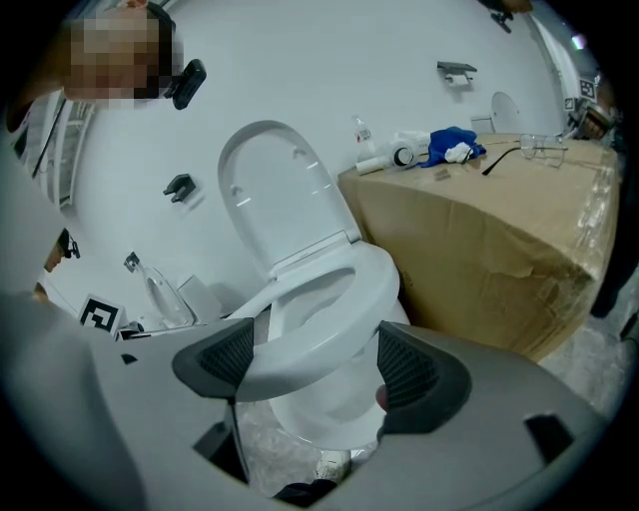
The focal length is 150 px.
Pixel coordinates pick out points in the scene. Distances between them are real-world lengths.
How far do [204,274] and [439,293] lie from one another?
1.331 metres

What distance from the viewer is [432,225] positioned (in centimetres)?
14.6

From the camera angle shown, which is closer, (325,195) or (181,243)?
(325,195)

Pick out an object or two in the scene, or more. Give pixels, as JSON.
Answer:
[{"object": "seat", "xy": [328, 309]}]

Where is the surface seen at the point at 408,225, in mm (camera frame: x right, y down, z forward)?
(139, -38, 207)

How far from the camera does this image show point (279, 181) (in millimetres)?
485

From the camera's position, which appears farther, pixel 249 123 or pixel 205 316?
pixel 205 316

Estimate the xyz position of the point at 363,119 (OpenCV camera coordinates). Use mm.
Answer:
(218, -611, 557)

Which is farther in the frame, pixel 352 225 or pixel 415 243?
pixel 352 225

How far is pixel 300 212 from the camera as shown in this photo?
51.7 cm

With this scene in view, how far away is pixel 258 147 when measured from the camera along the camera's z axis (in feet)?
1.464

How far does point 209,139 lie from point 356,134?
0.733 m

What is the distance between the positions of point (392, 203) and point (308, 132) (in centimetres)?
61.0

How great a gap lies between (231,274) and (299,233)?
75.3 centimetres

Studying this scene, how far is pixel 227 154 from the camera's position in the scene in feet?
1.429

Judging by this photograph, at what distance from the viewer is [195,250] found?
891 millimetres

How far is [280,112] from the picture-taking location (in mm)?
542

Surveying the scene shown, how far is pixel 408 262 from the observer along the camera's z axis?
9.98 inches
